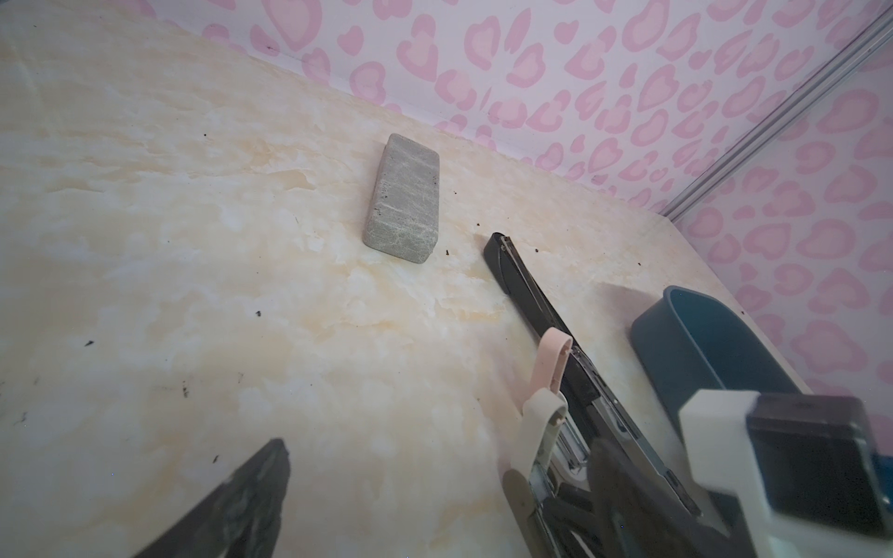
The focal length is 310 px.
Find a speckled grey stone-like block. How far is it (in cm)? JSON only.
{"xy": [401, 222], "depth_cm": 28.4}
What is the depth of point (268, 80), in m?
0.40
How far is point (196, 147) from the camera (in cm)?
28.2
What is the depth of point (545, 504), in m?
0.20
